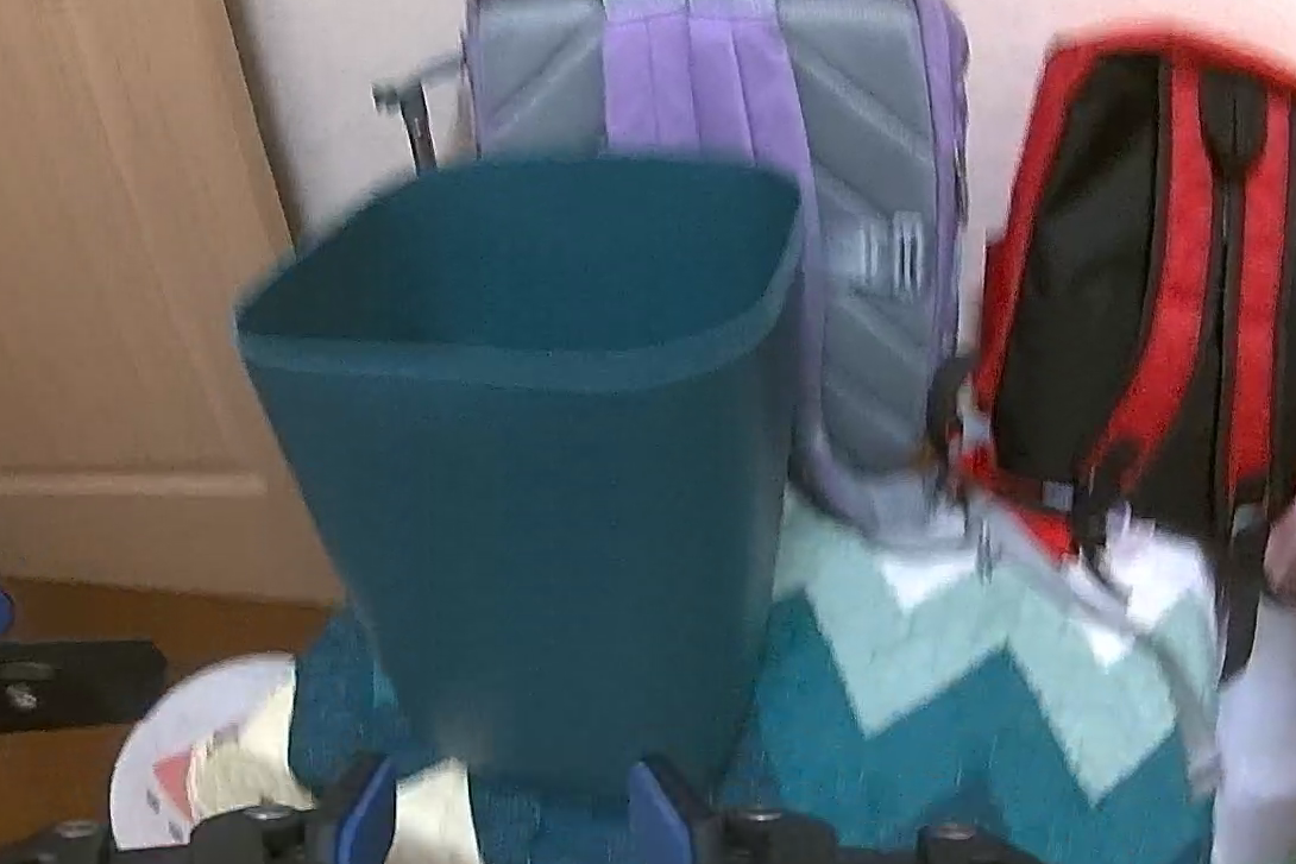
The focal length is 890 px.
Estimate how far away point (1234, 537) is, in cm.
46.9
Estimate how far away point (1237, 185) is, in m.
0.38
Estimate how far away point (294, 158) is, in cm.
83.6
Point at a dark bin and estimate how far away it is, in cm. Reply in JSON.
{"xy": [529, 378], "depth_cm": 27.1}
